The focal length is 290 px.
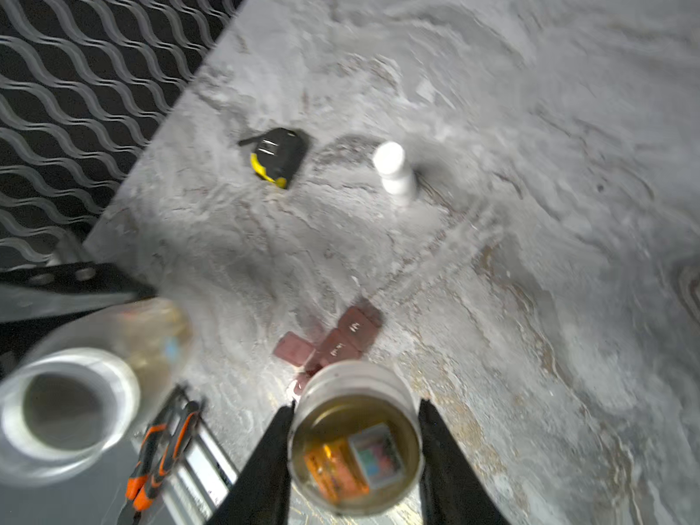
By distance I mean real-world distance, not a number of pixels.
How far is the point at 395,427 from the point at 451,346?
0.230 meters

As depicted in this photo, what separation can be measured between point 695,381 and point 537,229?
15.4cm

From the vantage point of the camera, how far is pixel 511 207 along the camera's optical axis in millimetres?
300

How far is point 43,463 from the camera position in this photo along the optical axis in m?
0.092

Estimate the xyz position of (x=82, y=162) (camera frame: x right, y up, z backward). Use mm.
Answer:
(-510, 180, -565)

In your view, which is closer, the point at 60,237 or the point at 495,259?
the point at 495,259

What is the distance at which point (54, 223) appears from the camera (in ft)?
1.895

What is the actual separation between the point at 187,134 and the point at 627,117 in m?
0.630

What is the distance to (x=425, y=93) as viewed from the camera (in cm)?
37.2

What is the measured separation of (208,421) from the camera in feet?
1.214

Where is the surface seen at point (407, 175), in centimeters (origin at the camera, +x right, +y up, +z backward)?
(5.9, 8.4, -29.8)

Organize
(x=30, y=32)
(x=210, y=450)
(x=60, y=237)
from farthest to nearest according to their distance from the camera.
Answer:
(x=60, y=237)
(x=30, y=32)
(x=210, y=450)

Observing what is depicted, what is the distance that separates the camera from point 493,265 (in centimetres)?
29.3

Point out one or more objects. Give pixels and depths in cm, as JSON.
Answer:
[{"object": "white cap", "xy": [354, 377], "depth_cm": 8.7}]

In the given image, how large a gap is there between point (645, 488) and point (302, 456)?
293mm

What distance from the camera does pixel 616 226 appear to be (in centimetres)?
26.3

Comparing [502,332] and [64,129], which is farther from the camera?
[64,129]

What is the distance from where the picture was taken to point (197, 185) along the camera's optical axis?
19.36 inches
